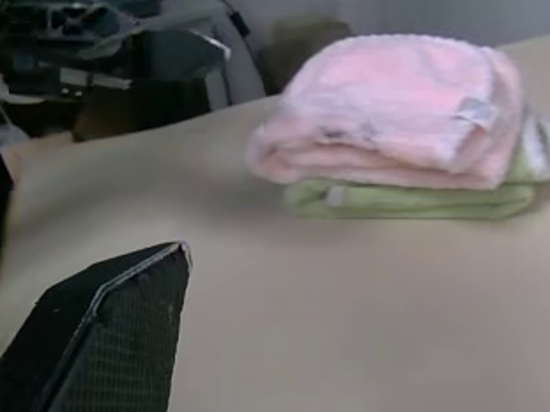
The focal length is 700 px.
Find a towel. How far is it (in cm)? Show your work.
Location: (389, 112)
Edge pixels: (278, 107), (522, 116)
Span in the image = √((522 - 278)² + (116 - 107)²) = 244 px
True span ≈ 15.9 cm
Depth = focal length × true span / span in the image = 700 × 15.9 / 244 = 45.6 cm
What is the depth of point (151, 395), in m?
0.081
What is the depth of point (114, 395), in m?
0.071
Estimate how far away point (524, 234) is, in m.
0.425
